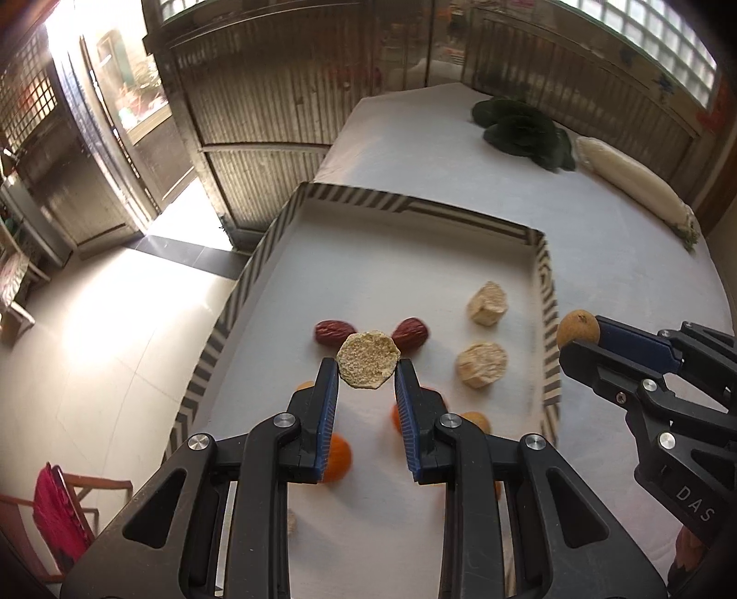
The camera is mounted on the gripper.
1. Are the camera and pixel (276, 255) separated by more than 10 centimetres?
yes
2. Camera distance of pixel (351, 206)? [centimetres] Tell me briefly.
I'd say 24.6 centimetres.
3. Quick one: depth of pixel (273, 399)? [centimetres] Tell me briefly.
Depth: 17.7 centimetres.
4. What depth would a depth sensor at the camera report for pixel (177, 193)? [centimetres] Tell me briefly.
It's 154.5 centimetres away.
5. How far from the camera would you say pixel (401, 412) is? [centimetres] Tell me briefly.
9.8 centimetres, roughly.
